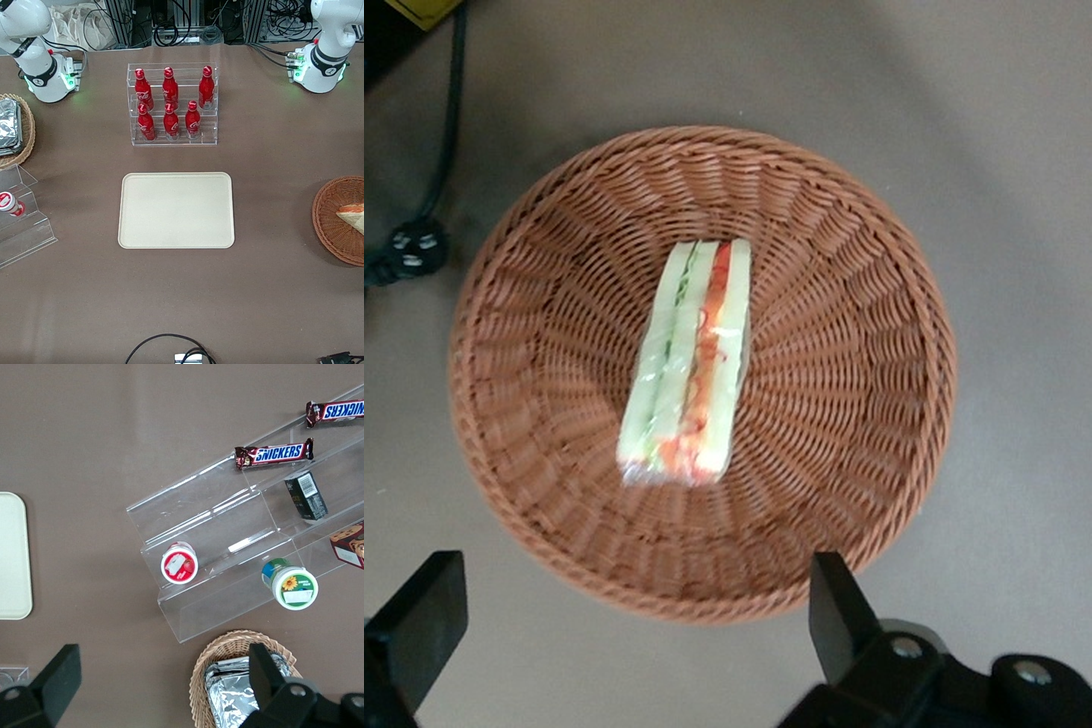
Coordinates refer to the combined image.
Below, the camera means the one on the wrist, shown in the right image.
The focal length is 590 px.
Up or down in the image to point at the basket at x=834, y=287?
Answer:
up
how far the sandwich at x=689, y=360 from gripper fingers
I need it in centimeters. No need to be exact.
Answer:
14 cm
Tell me if the basket at x=834, y=287 is further right than the fingers.
Answer:
yes
